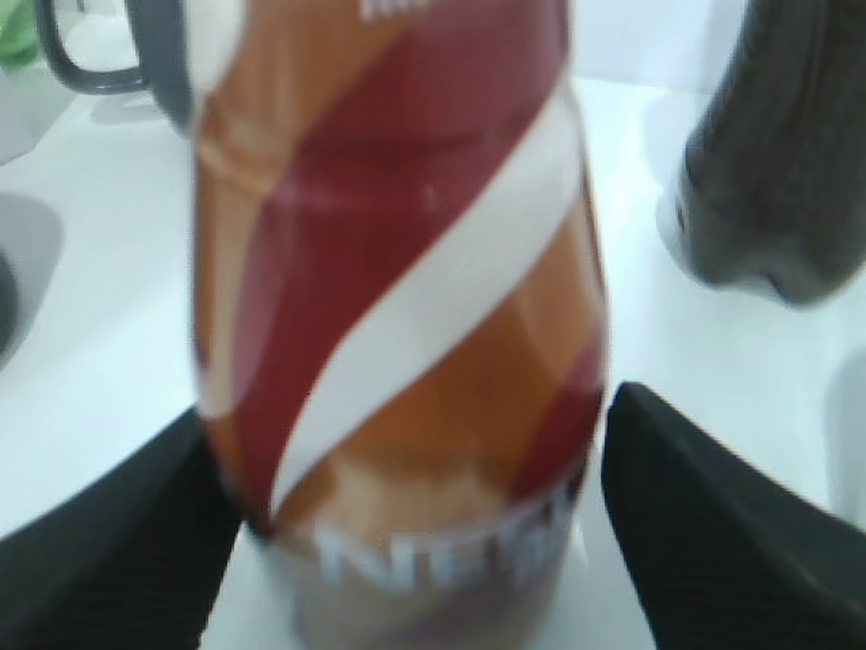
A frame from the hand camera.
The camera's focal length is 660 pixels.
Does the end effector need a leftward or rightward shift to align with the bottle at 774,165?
Right, that's it.
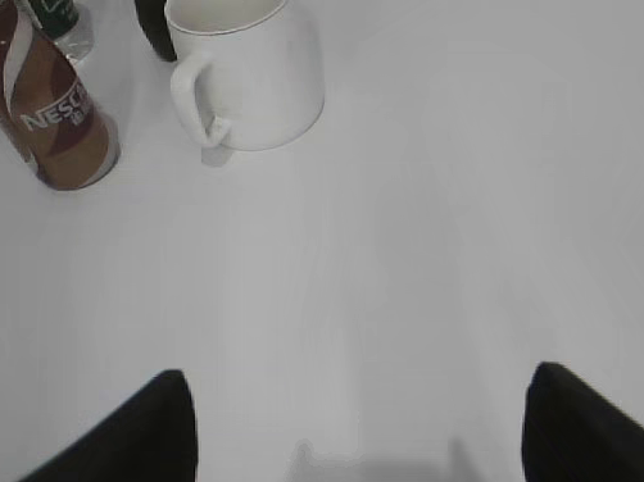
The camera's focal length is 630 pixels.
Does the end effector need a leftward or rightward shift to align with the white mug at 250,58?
Left, that's it.
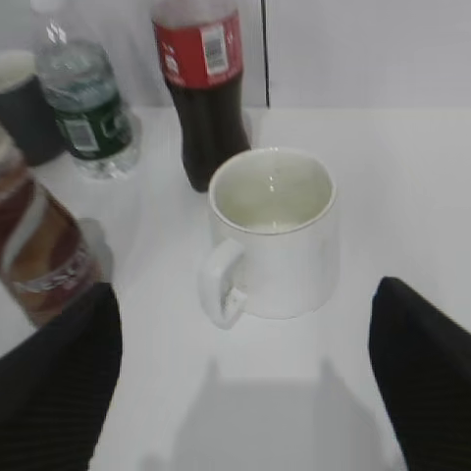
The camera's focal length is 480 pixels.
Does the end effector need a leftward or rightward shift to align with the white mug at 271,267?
Right, that's it.
